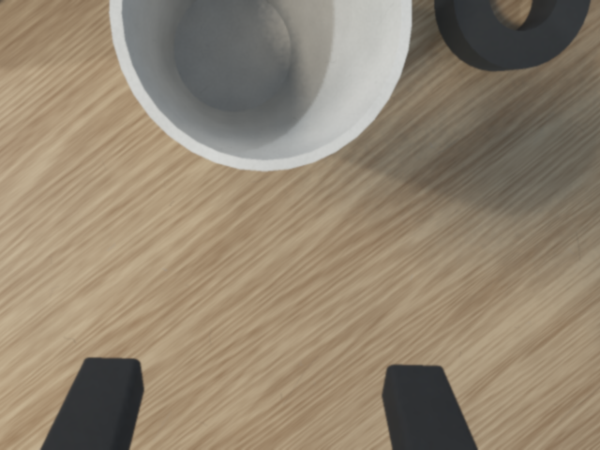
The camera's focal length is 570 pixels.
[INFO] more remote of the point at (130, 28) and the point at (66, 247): The point at (66, 247)
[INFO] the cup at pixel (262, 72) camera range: 25 cm
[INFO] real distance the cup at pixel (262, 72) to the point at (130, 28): 10 cm
